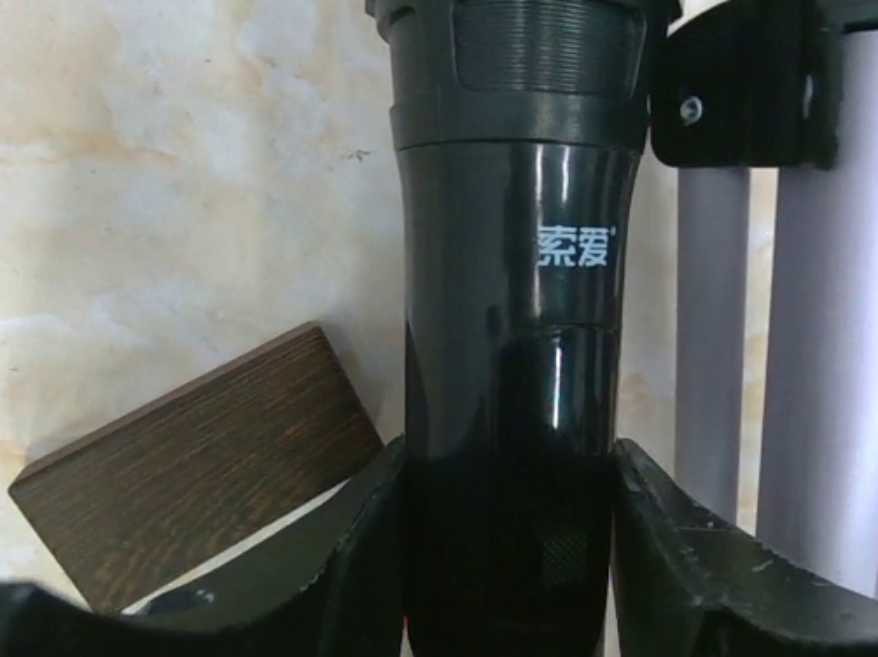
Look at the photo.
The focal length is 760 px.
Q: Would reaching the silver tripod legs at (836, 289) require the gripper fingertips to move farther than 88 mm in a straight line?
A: no
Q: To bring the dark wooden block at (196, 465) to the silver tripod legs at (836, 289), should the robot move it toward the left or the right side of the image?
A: right
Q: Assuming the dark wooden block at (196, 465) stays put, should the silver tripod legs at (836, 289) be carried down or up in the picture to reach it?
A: down
